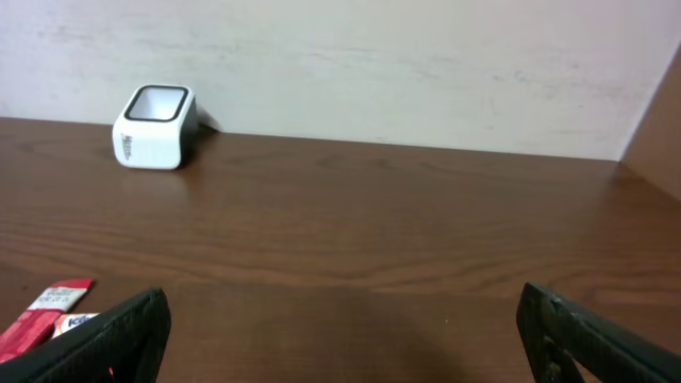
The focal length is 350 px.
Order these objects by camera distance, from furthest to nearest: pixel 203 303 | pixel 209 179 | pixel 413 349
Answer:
pixel 209 179 → pixel 203 303 → pixel 413 349

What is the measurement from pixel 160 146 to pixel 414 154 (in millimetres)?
383

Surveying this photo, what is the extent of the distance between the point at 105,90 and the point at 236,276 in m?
0.45

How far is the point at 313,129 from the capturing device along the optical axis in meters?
0.59

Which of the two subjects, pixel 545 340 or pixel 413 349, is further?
pixel 413 349

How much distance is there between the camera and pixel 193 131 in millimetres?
527

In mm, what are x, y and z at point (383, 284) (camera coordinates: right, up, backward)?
(43, -89, -324)

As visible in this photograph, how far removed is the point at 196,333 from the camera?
0.27 meters

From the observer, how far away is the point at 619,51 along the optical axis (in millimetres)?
526

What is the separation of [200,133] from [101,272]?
32.3 centimetres

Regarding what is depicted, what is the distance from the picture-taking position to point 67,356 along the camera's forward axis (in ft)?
0.20

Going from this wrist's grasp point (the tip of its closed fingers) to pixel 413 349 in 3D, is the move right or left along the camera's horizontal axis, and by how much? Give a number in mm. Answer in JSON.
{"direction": "right", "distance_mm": 60}

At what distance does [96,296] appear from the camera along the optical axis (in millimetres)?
289

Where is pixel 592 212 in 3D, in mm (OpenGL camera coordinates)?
(345, -30, -463)

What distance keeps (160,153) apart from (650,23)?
2.385 ft

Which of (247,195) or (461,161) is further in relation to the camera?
(461,161)

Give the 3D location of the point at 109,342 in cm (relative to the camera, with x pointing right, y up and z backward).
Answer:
(-4.8, -3.2, -7.1)

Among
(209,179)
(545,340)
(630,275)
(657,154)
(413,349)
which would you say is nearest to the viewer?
(545,340)

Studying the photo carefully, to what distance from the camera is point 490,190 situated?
1.616ft

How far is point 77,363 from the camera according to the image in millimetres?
63

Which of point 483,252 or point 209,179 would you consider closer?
point 483,252

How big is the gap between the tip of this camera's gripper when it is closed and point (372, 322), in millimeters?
209

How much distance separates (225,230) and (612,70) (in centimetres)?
62.6

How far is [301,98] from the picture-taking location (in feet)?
1.86

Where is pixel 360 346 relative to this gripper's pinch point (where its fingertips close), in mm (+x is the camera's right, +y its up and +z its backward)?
(18, -87, -173)

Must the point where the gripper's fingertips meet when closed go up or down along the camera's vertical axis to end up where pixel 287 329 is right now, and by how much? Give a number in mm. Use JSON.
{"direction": "down", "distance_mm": 76}

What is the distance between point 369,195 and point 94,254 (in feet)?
1.02
